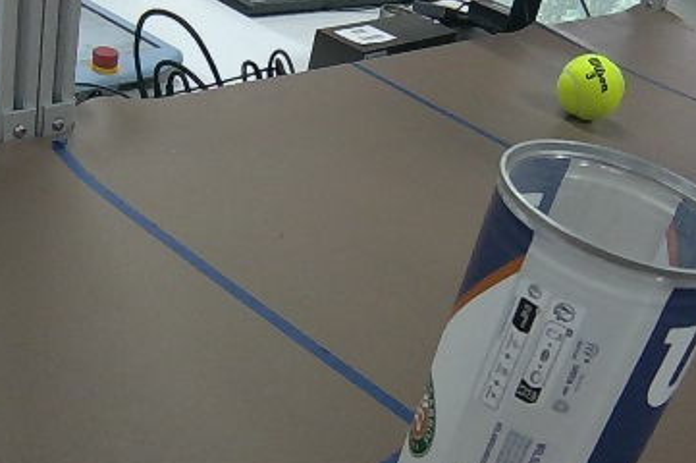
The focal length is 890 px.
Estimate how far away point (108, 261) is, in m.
0.557
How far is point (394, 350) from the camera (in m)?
0.541
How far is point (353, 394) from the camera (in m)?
0.496
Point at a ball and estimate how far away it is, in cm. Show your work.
Location: (590, 80)
Edge pixels: (590, 54), (590, 120)
Apparent size = 120 - 54 = 66 px
Real size ≈ 6.9 cm
Depth = focal length · real size / apparent size = 890 · 6.9 / 66 = 93.0 cm
